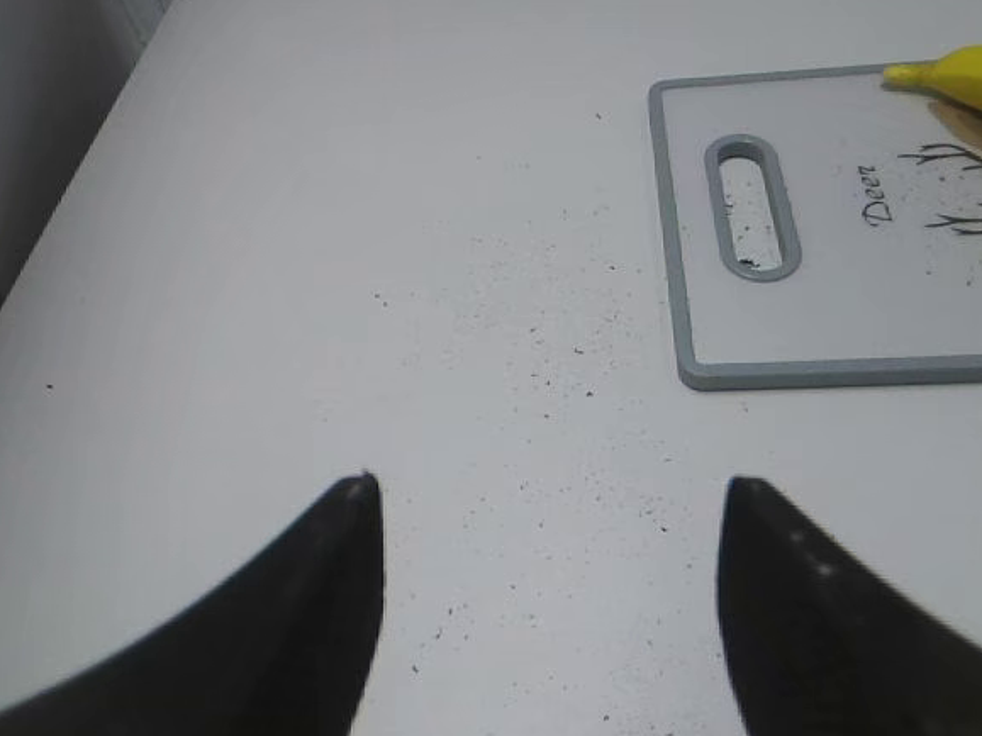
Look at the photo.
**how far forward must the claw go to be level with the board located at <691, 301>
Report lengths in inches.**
11.7 inches or so.

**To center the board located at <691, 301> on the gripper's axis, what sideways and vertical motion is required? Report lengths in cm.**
It's 7.5 centimeters to the right and 6.8 centimeters down in the gripper's frame.

